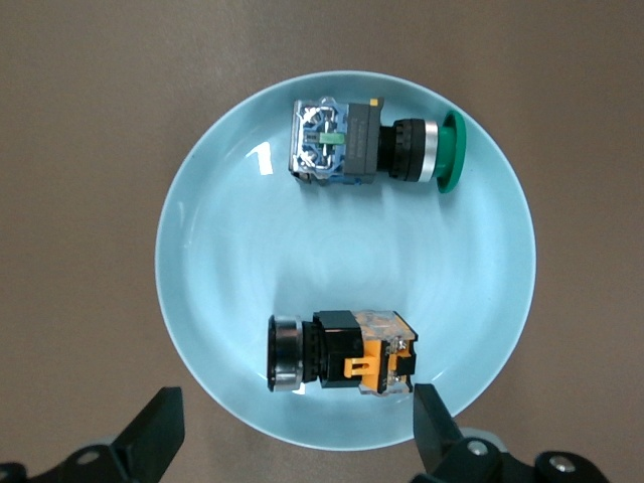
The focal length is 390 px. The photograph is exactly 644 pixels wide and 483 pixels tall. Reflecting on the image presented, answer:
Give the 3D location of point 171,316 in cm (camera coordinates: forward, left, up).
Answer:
(18.9, 7.5, -3.4)

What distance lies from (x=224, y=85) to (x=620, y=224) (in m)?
0.22

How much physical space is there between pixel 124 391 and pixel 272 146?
0.502 feet

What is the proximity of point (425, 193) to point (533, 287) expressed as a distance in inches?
2.76

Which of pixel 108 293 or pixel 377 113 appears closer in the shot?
pixel 377 113

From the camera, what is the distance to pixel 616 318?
0.21 m

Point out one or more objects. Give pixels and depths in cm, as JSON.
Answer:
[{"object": "plate", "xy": [341, 242], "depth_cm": 20.4}]

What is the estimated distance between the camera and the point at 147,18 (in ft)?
0.65

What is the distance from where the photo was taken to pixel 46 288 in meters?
0.20

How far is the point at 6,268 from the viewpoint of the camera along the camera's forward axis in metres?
0.20

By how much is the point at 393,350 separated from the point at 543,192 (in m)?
0.12

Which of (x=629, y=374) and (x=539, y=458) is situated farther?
(x=629, y=374)

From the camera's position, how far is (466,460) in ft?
0.33

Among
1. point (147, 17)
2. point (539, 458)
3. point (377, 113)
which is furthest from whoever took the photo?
point (147, 17)

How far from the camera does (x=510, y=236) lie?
0.643 feet

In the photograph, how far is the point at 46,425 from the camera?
8.19 inches

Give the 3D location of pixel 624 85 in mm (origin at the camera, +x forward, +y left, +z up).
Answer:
(204, -157, 85)

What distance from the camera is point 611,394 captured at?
0.694 ft
